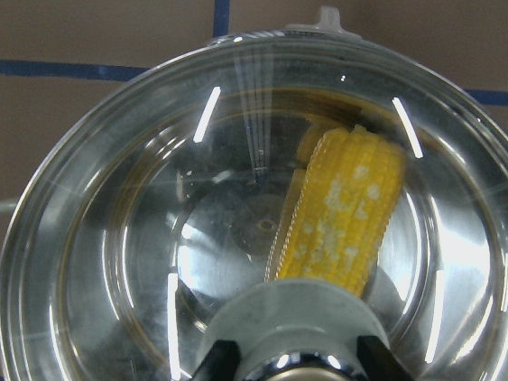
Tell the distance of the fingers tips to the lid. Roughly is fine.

136 mm

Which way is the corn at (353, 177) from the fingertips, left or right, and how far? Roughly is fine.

right 33 mm

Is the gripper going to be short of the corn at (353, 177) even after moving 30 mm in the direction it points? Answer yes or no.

yes

